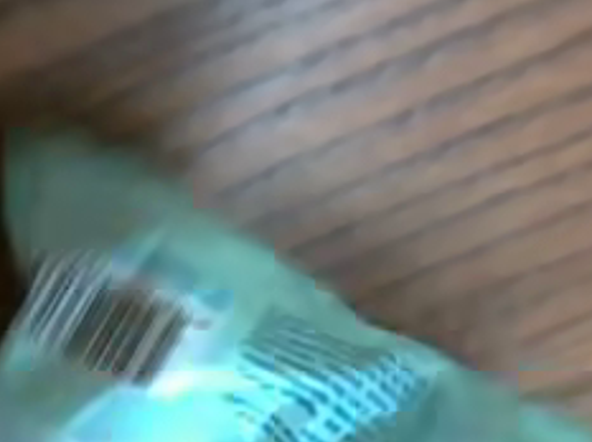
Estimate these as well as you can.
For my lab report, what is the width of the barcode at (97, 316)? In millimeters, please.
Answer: 14 millimeters
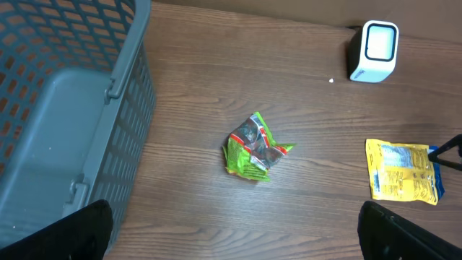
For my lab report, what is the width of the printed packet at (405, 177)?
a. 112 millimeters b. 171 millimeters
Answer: b
